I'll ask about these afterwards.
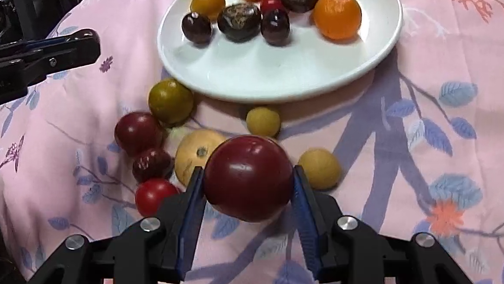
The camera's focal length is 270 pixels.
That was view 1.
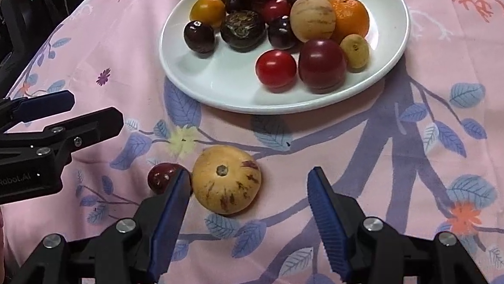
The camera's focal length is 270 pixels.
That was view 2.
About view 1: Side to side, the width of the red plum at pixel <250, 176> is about 3.9 cm.
